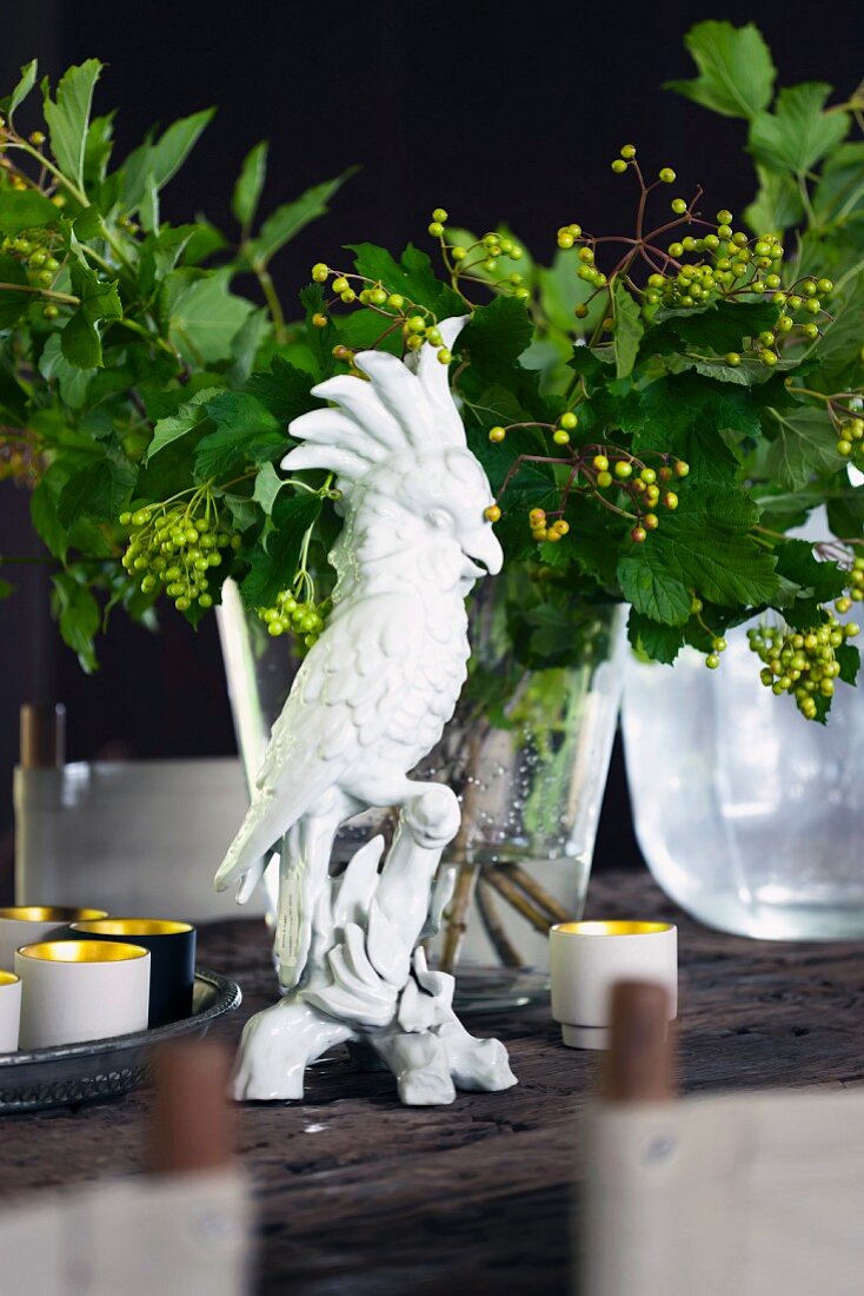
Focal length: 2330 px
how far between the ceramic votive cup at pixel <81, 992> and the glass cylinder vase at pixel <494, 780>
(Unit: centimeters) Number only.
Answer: 33.1
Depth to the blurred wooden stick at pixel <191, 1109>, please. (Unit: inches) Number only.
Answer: 33.4
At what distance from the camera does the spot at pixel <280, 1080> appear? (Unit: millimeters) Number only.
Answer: 1083
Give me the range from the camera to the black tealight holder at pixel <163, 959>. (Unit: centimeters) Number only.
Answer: 114.2
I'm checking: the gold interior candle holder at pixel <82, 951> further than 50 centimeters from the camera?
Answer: Yes.
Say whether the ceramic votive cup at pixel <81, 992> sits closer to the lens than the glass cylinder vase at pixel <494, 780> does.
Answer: Yes.
